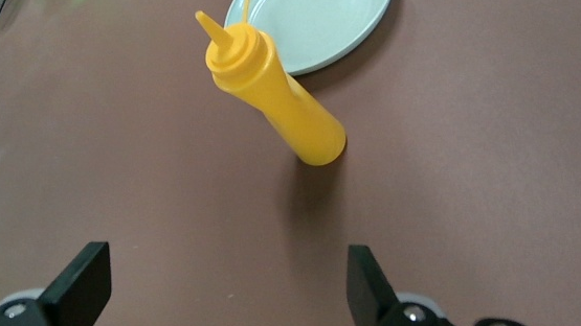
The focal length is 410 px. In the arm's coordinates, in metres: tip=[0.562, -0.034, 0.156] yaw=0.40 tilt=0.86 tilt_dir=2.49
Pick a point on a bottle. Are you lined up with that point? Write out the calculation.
Bottle: at (243, 63)
Where the gripper would land if lowered vertically: (358, 305)
Error right in the image ~ -0.003 m
Error up in the image ~ 0.111 m
Image right, in the arm's axes = (cos(yaw), sin(yaw)) = (cos(0.40), sin(0.40)) = (0.921, 0.389)
Image up, in the arm's axes = (-sin(yaw), cos(yaw)) = (-0.389, 0.921)
Move = error right * image right + error up * image up = -0.003 * (0.921, 0.389) + 0.111 * (-0.389, 0.921) = (-0.046, 0.101) m
Goal = tip + move = (0.562, -0.034) + (-0.046, 0.101) = (0.516, 0.067) m
Distance to move = sqrt((-0.046)**2 + 0.101**2) = 0.111 m
Lined up (within 0.02 m)? 0.111 >= 0.02, so no
